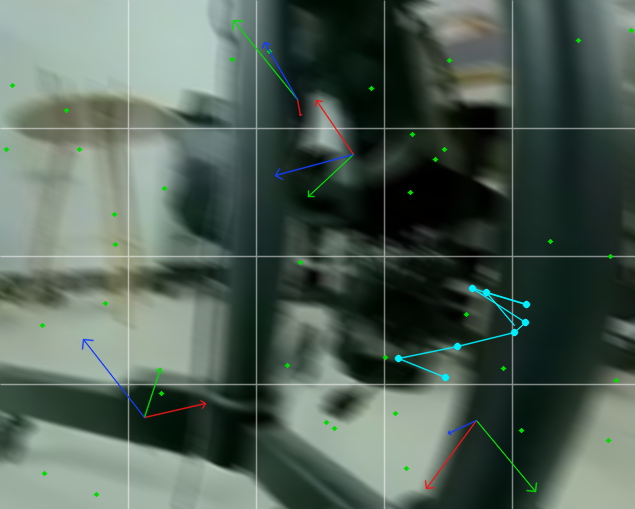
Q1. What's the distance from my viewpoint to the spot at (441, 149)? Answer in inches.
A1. 40in

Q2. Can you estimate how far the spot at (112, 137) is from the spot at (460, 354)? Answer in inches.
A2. 55in

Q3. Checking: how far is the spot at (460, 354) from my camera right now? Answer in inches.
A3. 48in

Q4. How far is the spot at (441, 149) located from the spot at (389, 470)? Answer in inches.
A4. 31in

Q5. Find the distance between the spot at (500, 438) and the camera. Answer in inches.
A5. 5in

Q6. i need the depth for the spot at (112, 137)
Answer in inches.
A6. 51in

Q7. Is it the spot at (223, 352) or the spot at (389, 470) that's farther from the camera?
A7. The spot at (389, 470)

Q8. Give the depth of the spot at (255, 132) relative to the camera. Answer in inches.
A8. 11in

